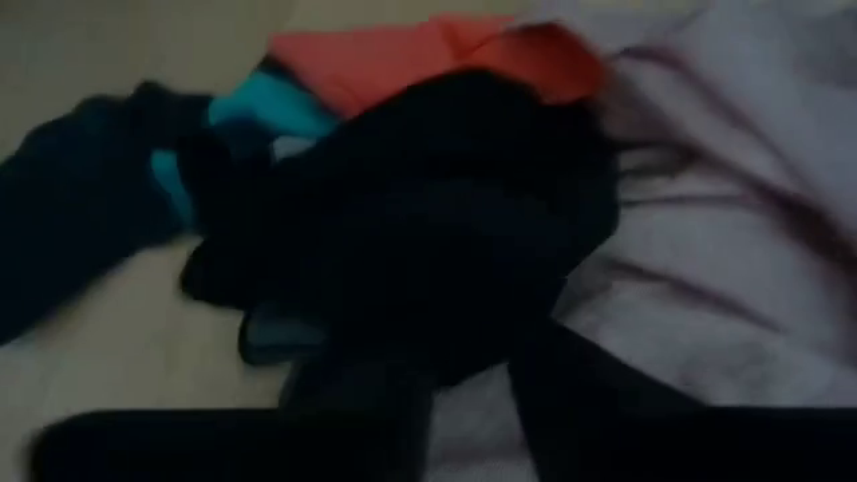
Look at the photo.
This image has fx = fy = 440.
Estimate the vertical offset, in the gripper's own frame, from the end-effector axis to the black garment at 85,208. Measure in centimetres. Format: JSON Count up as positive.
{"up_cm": 1.1}
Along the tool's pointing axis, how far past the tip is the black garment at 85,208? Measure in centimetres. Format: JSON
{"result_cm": 7.0}
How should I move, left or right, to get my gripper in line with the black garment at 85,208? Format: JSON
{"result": "left"}
